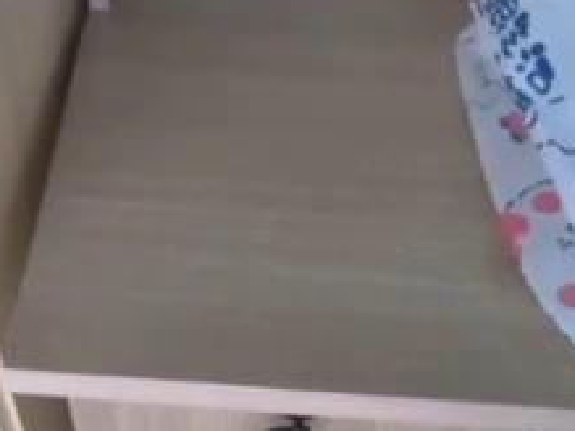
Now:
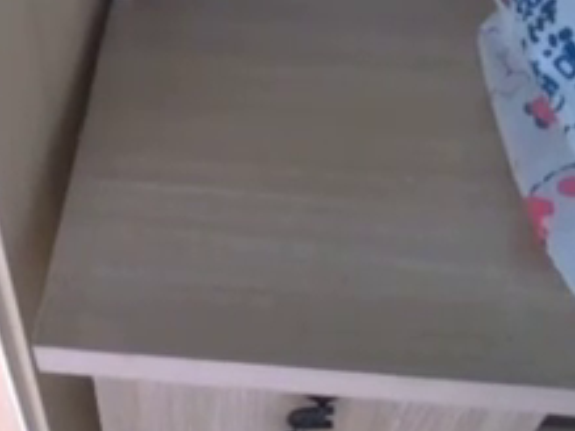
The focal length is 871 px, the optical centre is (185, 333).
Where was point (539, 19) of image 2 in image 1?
[512, 33]
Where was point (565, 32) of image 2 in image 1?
[538, 47]
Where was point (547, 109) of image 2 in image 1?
[521, 124]
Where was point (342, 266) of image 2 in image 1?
[317, 284]
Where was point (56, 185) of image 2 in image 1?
[30, 202]
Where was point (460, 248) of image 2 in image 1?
[437, 264]
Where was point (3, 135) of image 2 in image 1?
out of view
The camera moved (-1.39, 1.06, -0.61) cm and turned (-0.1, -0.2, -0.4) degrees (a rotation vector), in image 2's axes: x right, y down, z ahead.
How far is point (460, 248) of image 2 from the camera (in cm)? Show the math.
Same point in image 1: (437, 264)
Lens distortion: small
With the camera's turn undone = (437, 264) rotated by (0.1, 0.2, 0.4) degrees = (441, 264)
Disparity in x = 441 - 460 = -19 px
Pixels from centre = 441 - 185 = 256 px
Depth = (focal length × move right - pixels from centre × move ahead) / disparity = (871 × (-1.39) - 256 × (-0.61)) / (-19) = (-1210.69 - (-156.16)) / (-19) = -1054.53 / (-19) = 55.5 cm
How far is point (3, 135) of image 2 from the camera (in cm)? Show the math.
Same point in image 1: out of view, so can't triangulate
Estimated depth ≈ 48.5 cm
